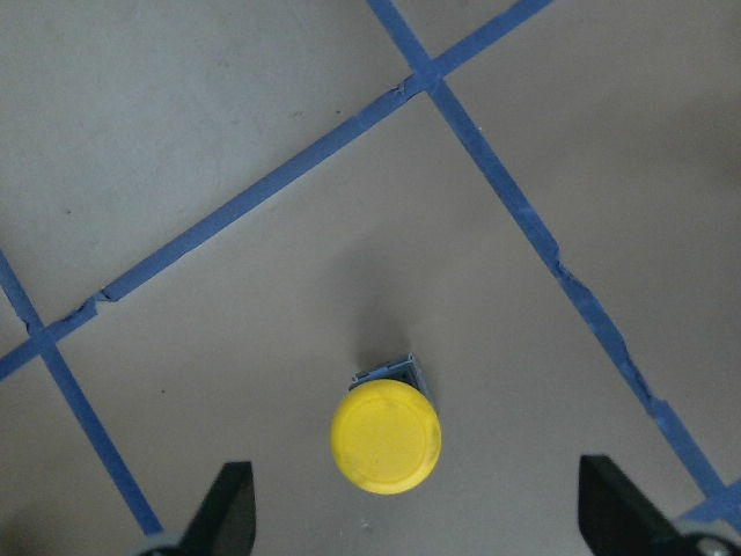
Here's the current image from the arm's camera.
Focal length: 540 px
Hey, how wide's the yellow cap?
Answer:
Just about 4.0 cm.
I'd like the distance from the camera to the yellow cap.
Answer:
Maybe 19.4 cm.
